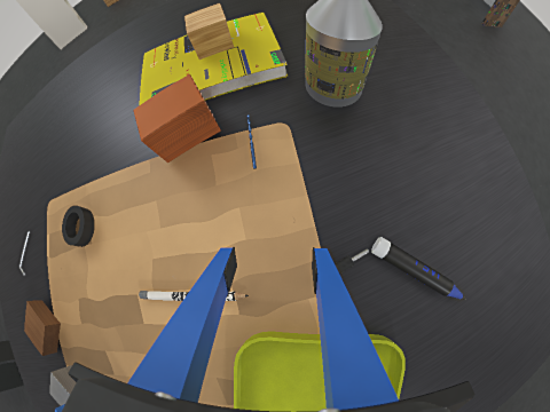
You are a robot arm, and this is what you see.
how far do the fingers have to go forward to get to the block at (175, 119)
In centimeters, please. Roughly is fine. 11 cm
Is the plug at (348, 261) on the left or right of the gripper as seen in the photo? Right
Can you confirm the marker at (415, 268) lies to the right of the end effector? Yep
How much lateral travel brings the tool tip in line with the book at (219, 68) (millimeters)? Left by 77 mm
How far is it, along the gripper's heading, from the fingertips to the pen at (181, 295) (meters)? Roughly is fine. 0.05 m
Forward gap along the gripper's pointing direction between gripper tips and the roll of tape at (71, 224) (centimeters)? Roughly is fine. 9 cm
